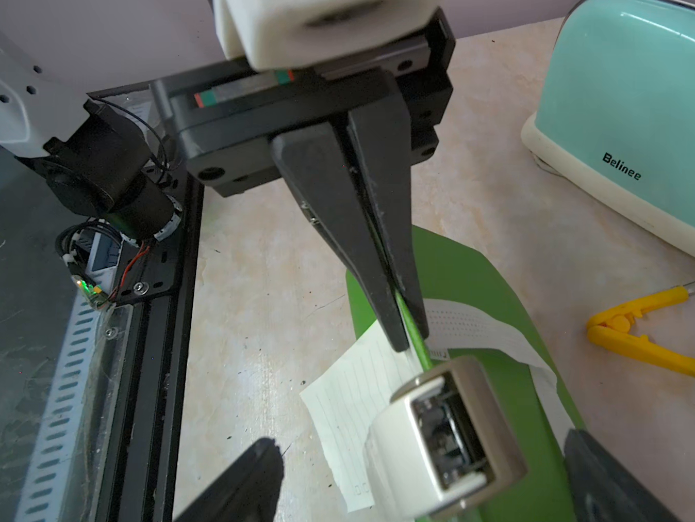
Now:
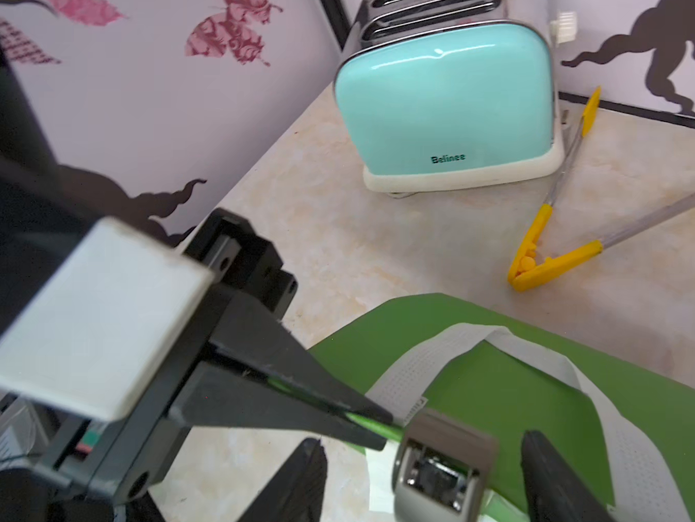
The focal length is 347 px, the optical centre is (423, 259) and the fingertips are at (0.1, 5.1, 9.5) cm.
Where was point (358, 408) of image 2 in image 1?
[409, 298]
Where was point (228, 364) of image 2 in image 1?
[347, 148]
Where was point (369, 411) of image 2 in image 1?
[416, 311]
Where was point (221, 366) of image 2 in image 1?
[340, 144]
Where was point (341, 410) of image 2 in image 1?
[395, 284]
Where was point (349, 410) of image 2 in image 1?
[401, 292]
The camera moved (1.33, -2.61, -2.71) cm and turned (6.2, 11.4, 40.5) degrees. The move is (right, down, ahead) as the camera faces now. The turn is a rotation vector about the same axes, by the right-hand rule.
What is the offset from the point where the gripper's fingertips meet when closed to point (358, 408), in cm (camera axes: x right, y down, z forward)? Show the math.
Same point in image 1: (409, 298)
Lens distortion: small, but non-square pixels can throw off triangulation
Depth ≈ 14.8 cm
Right of the camera ≈ -2.8 cm
Down from the camera ≈ 5.9 cm
From the fingertips = (right, down, depth) − fingertips = (-2.8, 5.9, 14.8) − (0.1, 5.1, 9.5) = (-2.9, 0.8, 5.3) cm
If I closed now, would that point be between the fingertips? no
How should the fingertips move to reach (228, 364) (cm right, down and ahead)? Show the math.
Same point in image 1: (347, 148)
Lens distortion: small, but non-square pixels can throw off triangulation
Depth ≈ 13.8 cm
Right of the camera ≈ -7.7 cm
Down from the camera ≈ 3.9 cm
From the fingertips = (right, down, depth) − fingertips = (-7.7, 3.9, 13.8) − (0.1, 5.1, 9.5) = (-7.8, -1.2, 4.3) cm
If I closed now, would that point be between the fingertips? no
